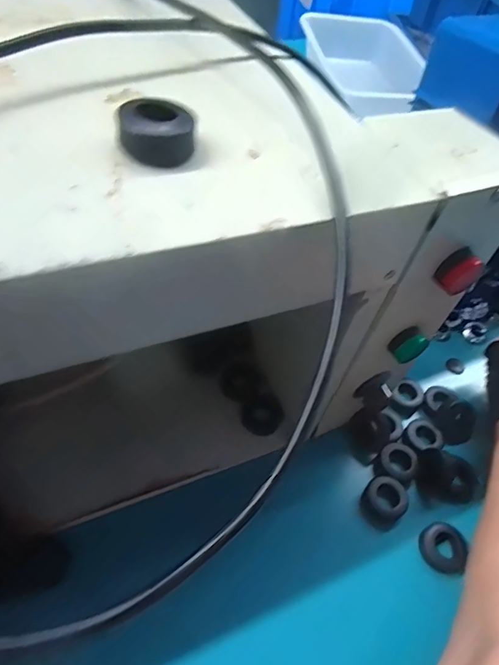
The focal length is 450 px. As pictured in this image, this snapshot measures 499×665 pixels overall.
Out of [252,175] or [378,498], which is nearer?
[252,175]

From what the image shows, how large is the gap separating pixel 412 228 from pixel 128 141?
15.1cm

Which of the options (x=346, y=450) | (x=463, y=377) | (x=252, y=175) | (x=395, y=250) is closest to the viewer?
(x=252, y=175)

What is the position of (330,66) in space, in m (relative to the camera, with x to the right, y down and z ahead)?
(0.144, -0.469, 0.793)

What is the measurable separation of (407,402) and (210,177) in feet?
1.168

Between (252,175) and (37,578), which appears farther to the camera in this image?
(37,578)

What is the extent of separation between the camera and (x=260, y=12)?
559 millimetres

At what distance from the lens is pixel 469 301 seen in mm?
571

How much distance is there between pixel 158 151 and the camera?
0.214m

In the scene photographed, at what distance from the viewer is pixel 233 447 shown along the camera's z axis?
422 mm

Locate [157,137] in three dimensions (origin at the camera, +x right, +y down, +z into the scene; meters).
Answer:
(-0.043, -0.091, 0.211)

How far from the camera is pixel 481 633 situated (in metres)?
0.255

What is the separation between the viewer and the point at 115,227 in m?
0.187

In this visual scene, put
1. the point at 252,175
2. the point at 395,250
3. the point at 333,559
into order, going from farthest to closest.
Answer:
the point at 333,559
the point at 395,250
the point at 252,175

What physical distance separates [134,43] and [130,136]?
0.320 ft

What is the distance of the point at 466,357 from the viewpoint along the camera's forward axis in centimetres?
53.9

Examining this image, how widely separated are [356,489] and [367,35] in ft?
2.662

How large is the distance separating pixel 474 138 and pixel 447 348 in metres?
0.314

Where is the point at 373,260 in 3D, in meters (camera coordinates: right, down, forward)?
(0.070, -0.040, 0.252)

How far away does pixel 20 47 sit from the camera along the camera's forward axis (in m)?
0.230

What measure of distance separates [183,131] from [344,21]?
2.541 feet

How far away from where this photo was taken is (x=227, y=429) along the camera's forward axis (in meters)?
0.427

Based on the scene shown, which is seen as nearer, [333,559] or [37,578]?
[37,578]
